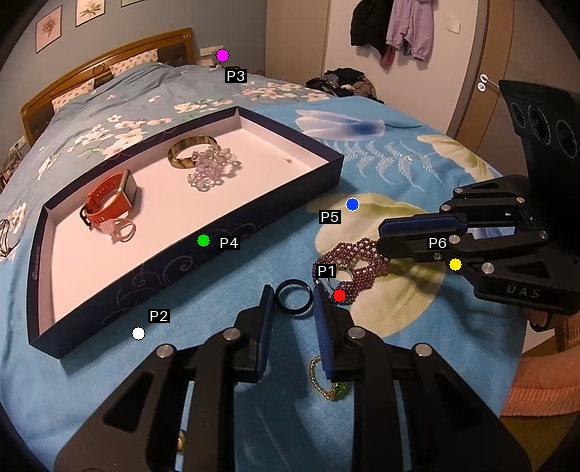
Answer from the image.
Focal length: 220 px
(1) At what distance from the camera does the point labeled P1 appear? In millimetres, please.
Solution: Approx. 134 mm
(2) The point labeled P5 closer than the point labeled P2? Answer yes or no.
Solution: No
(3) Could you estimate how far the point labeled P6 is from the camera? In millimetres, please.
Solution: Approx. 97 mm
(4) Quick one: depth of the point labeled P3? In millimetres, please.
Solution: Approx. 1694 mm
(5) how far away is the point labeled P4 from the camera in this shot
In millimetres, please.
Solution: Approx. 128 mm
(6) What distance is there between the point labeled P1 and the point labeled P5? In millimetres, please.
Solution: Approx. 87 mm
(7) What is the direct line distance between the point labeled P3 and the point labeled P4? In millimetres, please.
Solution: Approx. 2529 mm
